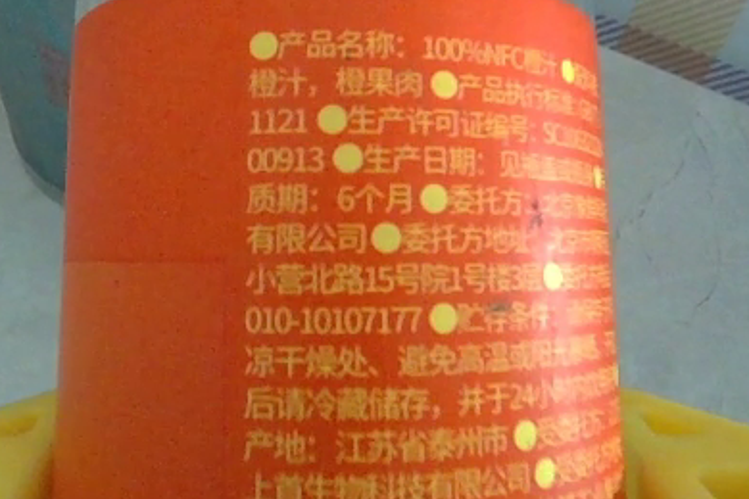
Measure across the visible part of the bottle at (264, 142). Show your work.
Real size ~ 5.0 cm
Edge pixels: (70, 142), (602, 142)
Apparent size = 602 - 70 = 532 px
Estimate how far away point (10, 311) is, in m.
0.432
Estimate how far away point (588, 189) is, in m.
0.069
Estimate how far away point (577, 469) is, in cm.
6.1
